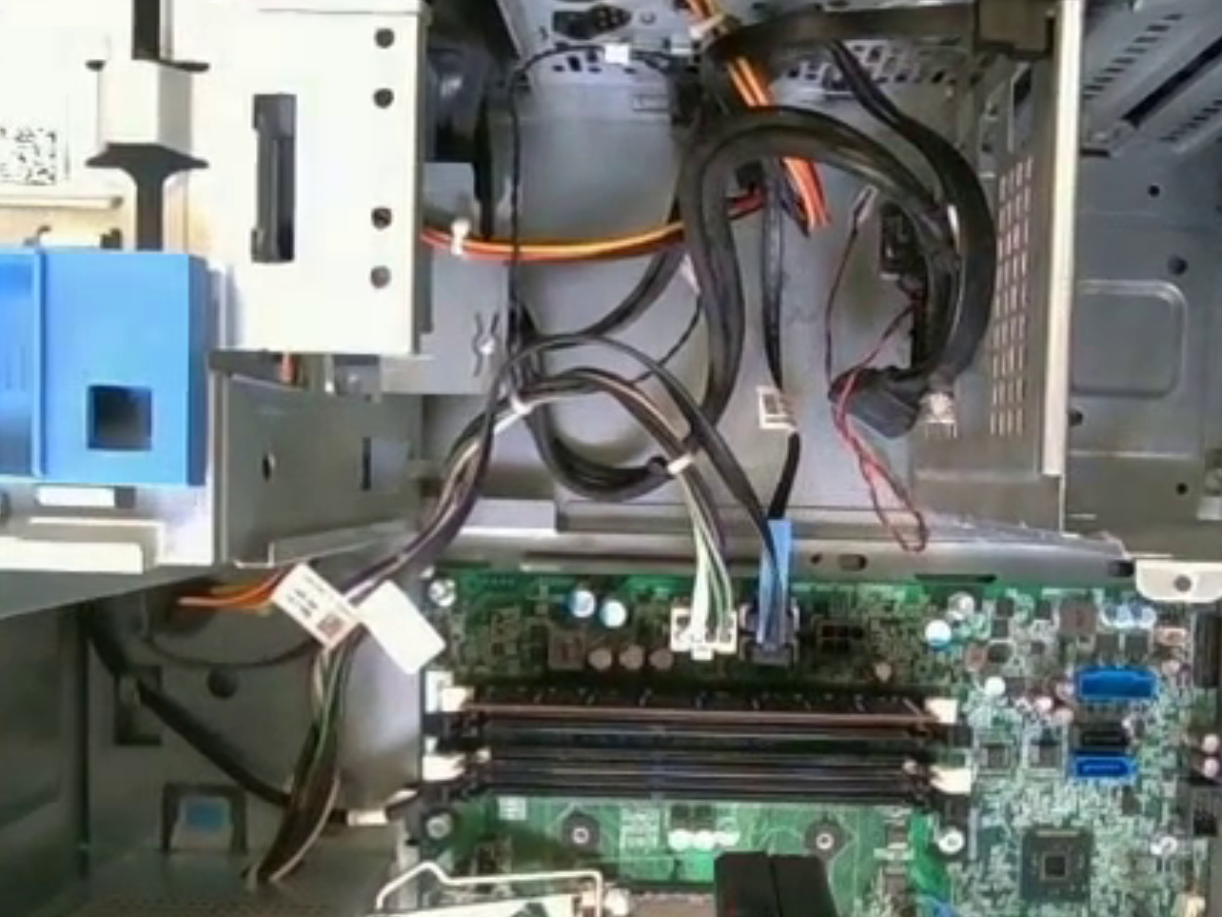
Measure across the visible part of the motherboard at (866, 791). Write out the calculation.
Physical span: about 23.1 cm
Endpoints: (442, 784), (1218, 798)
Span in pixels = sqrt((1218 - 442)^2 + (798 - 784)^2) = 776 px
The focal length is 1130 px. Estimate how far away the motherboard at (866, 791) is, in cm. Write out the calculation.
Distance = focal length * physical span / span in pixels = 1130 * 23.1 / 776 = 33.6 cm
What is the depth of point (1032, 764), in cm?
34.5
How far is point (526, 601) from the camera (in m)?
0.340
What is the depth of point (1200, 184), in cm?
34.6
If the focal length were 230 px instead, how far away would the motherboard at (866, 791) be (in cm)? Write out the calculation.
Distance = focal length * physical span / span in pixels = 230 * 23.1 / 776 = 6.8 cm
